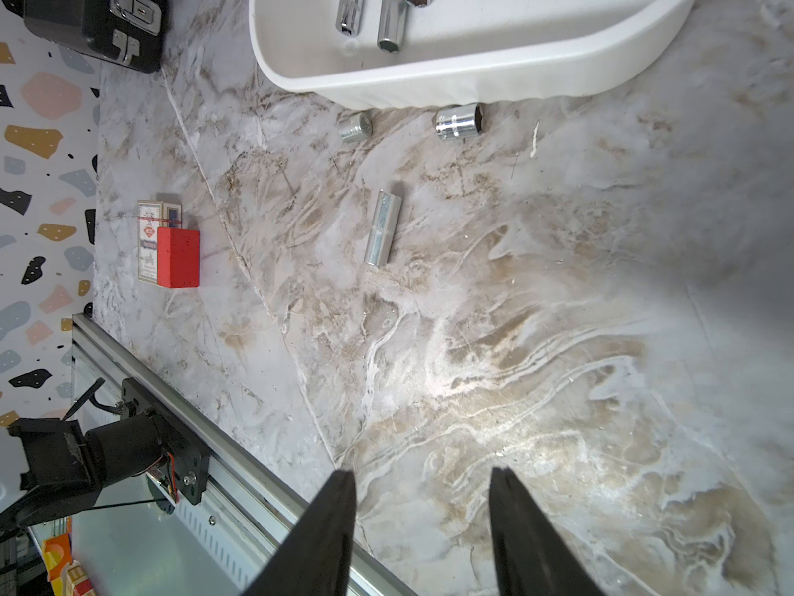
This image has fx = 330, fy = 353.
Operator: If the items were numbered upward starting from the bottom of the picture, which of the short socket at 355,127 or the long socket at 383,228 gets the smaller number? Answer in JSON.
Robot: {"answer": "the long socket"}
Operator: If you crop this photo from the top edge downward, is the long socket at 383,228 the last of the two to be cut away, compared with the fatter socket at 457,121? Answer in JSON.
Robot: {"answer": "yes"}
